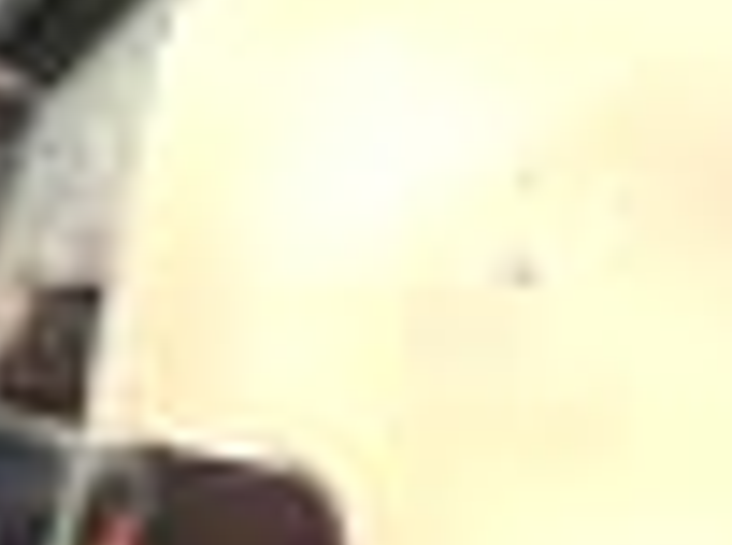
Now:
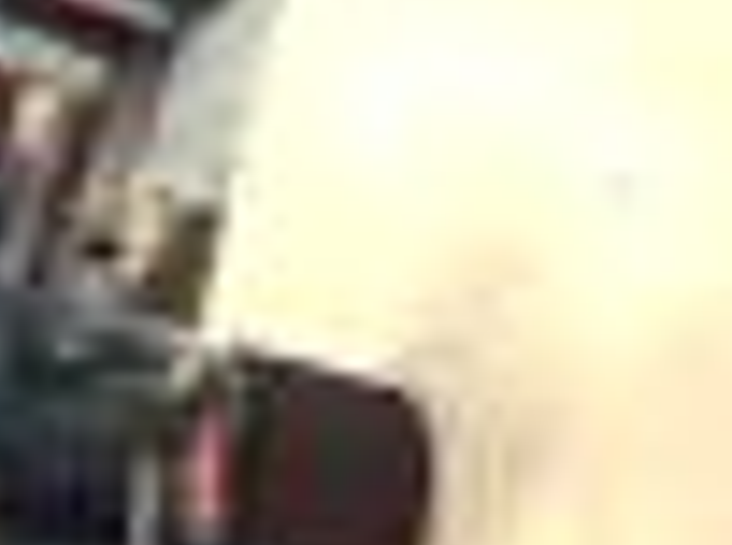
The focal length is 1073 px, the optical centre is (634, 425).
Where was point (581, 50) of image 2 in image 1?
[455, 124]
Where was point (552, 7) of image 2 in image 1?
[424, 81]
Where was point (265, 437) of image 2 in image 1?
[171, 532]
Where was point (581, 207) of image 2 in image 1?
[464, 282]
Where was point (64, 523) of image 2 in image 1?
out of view
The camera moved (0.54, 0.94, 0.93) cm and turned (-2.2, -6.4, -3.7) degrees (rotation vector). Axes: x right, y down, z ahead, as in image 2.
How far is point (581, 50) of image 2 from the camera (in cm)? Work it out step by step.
In image 1: (455, 124)
Lens distortion: too large to triangulate
Depth ≈ 45.2 cm
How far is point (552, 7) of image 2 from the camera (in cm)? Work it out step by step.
In image 1: (424, 81)
Lens distortion: too large to triangulate
Depth ≈ 47.8 cm
